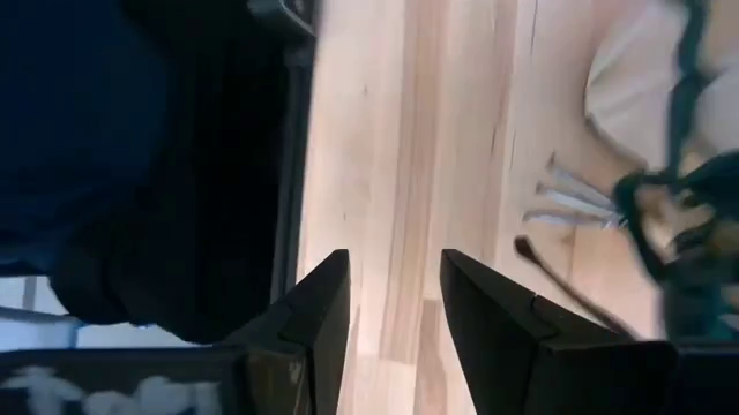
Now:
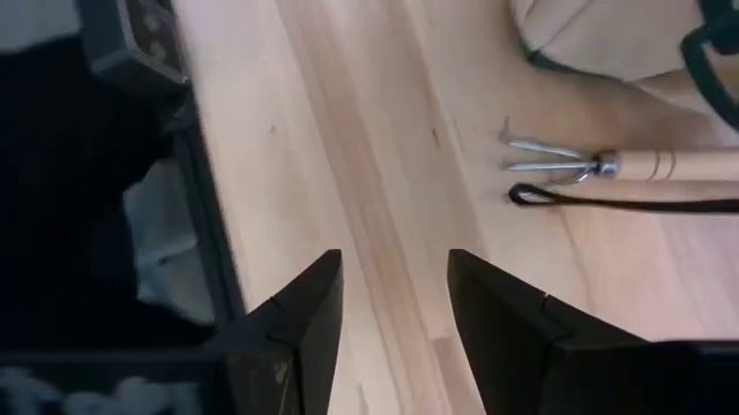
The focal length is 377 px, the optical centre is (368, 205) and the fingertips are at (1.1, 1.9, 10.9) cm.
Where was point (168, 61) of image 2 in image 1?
[304, 14]
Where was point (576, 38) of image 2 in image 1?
[624, 121]
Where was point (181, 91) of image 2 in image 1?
[306, 35]
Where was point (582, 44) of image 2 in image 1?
[628, 127]
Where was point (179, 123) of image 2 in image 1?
[298, 62]
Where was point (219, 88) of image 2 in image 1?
[336, 48]
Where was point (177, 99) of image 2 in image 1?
[301, 41]
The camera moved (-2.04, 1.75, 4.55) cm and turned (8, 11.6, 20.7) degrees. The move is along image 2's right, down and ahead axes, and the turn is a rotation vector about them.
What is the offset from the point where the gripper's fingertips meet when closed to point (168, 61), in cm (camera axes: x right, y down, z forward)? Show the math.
Match in image 1: (304, 14)
Lens distortion: small
Without the rotation = (304, 14) rotated by (-8, -11.6, -20.7) degrees = (172, 113)
Disparity in y = 113 − 61 = 52 px
Pixels from centre = 113 − 205 = -92 px
Depth = (focal length × move down − pixels from centre × move ahead) / disparity = (377 × 1.75 − (-92) × 4.55) / 52 = (659.75 − (-418.6)) / 52 = 1078.35 / 52 = 20.7 cm
Right of the camera ≈ -11.1 cm
Down from the camera ≈ -8.0 cm
From the fingertips = (right, down, depth) − fingertips = (-11.1, -8.0, 20.7) − (1.1, 1.9, 10.9) = (-12.2, -9.9, 9.8) cm
Between the fingers? no
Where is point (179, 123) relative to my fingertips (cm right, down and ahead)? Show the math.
Match in image 1: (298, 62)
Lens distortion: small
Without the rotation = (298, 62) rotated by (-8, -11.6, -20.7) degrees = (181, 159)
Disparity in y = 159 − 123 = 36 px
Pixels from centre = 159 − 205 = -46 px
Depth = (focal length × move down − pixels from centre × move ahead) / disparity = (377 × 1.75 − (-46) × 4.55) / 36 = (659.75 − (-209.3)) / 36 = 869.05 / 36 = 24.1 cm
Right of the camera = (x − centre x) × depth / focal length = (179 − 368) × 24.1 / 377 = -12.1 cm
Down from the camera = (y − centre y) × depth / focal length = (123 − 205) × 24.1 / 377 = -5.2 cm
From the fingertips = (right, down, depth) − fingertips = (-12.1, -5.2, 24.1) − (1.1, 1.9, 10.9) = (-13.2, -7.1, 13.2) cm
Between the fingers? no
